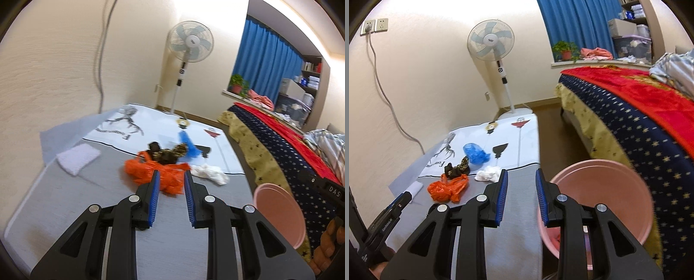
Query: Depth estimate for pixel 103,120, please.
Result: 16.2 in
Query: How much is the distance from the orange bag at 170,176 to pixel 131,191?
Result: 3.1 in
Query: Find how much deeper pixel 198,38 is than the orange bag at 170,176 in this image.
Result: 26.2 in
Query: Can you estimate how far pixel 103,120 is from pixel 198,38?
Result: 42.2 in
